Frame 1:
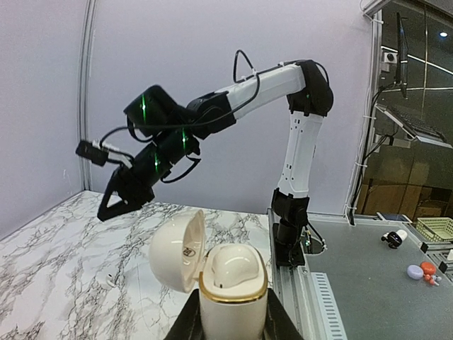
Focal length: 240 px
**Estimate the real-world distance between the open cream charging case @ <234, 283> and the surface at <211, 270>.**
About 0.3 inches.

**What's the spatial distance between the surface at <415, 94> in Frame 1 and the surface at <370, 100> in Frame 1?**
About 94.1 inches.

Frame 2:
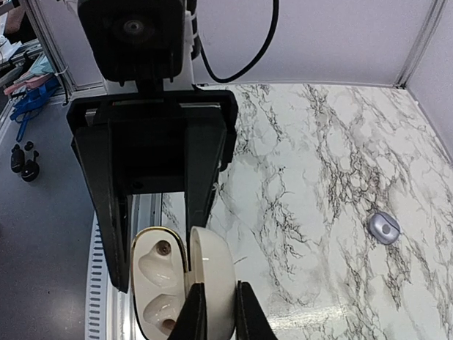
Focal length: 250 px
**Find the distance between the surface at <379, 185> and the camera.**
About 17.5 inches.

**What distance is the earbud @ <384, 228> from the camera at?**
About 14.4 inches.

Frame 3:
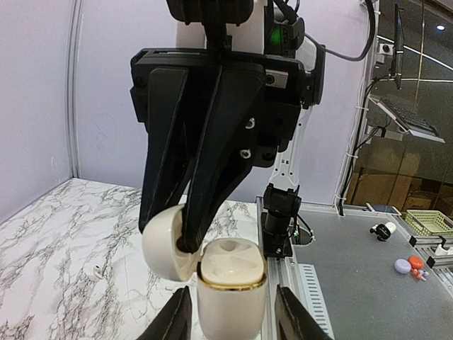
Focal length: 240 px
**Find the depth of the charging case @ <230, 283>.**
About 2.7 inches.

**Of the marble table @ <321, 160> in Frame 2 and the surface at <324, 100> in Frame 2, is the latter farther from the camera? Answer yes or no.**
Yes.

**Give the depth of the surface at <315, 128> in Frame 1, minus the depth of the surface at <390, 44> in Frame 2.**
-3.3 inches.

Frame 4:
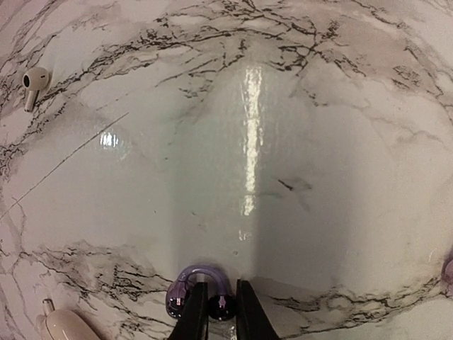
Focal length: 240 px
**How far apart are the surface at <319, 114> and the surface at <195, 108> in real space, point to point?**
About 2.0 inches.

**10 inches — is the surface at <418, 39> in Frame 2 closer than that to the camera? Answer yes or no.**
No.

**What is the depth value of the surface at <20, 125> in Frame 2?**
About 20.7 inches.

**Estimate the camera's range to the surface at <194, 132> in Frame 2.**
About 4.8 inches.

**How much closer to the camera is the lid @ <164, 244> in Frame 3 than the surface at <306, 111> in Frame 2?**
18.5 inches.

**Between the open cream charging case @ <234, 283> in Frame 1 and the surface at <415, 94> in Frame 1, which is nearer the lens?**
The open cream charging case @ <234, 283> in Frame 1.

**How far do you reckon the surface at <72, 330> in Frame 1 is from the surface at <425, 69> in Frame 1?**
About 137.4 inches.

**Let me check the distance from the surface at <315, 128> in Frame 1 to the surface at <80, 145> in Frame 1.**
About 17.7 inches.

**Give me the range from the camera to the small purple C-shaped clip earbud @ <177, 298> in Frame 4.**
About 3.5 inches.

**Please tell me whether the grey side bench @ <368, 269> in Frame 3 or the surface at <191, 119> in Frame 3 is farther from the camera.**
The grey side bench @ <368, 269> in Frame 3.

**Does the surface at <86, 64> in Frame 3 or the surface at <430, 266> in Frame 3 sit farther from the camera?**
The surface at <86, 64> in Frame 3.

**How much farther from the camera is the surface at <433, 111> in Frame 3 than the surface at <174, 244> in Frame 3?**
About 82.5 inches.

